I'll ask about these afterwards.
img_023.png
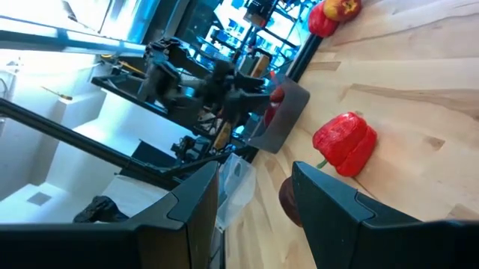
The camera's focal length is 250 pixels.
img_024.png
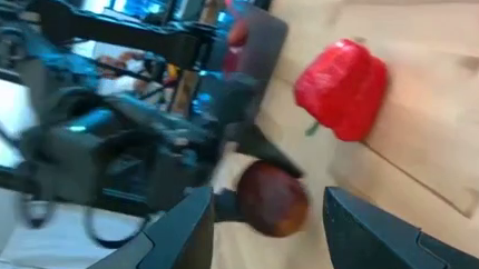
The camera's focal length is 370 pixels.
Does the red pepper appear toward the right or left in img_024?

right

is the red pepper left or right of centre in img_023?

right

